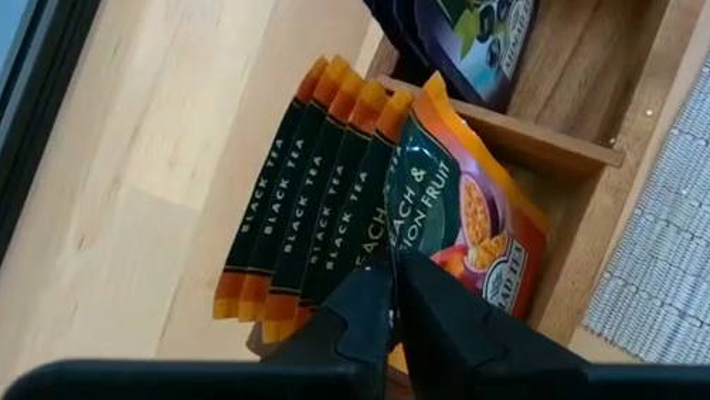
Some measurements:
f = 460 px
From the camera's point of view, is the spot at pixel (637, 254) or the spot at pixel (155, 352) farther away? Answer: My answer is the spot at pixel (155, 352).
Need the closer of the spot at pixel (194, 175) and the spot at pixel (318, 314) to the camera. Answer: Closer: the spot at pixel (318, 314)
Could you tell me how far apart the spot at pixel (194, 175) and the spot at pixel (203, 175) really are, in centimeters? Answer: About 0.4 centimetres, straight-line.
If I'm looking through this camera, how far away is the spot at pixel (158, 207), in centimeters? Answer: About 20.0 centimetres from the camera.
Quick one: depth of the spot at pixel (162, 273), in centimeters? Answer: Close to 19.4 centimetres.
Camera distance of the spot at pixel (203, 175), in centimeters? Answer: Close to 19.7 centimetres.
